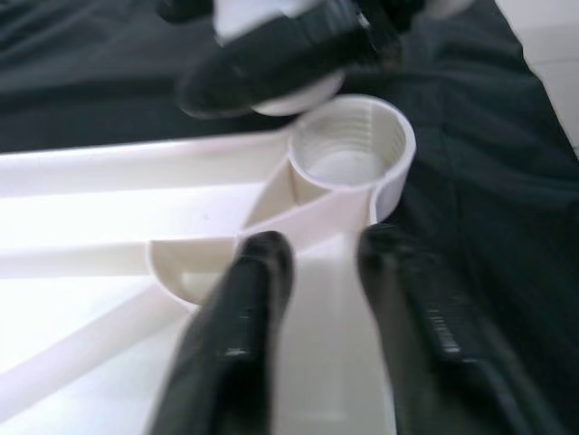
which farther the point at column 379, row 261 or the point at column 162, row 164:
the point at column 162, row 164
which farther the point at column 431, row 110 or the point at column 233, row 279:
the point at column 431, row 110
which farther the point at column 186, row 161 or the point at column 338, row 33:
the point at column 186, row 161
